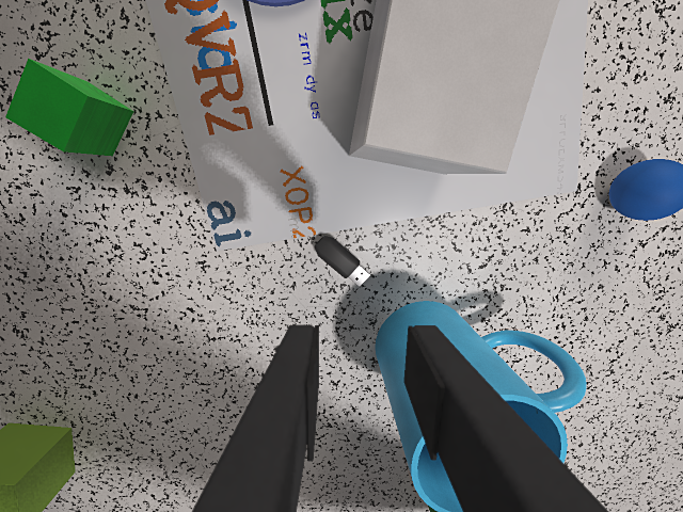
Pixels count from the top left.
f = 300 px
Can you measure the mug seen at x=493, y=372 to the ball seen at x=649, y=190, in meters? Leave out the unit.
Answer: 0.155
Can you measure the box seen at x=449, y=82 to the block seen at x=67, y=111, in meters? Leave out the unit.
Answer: 0.185
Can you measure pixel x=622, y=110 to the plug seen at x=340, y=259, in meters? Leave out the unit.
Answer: 0.217
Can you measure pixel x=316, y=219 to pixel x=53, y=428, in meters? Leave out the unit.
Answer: 0.272
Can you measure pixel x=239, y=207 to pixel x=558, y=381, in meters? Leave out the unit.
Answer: 0.301
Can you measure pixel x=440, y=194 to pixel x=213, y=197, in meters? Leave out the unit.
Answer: 0.156
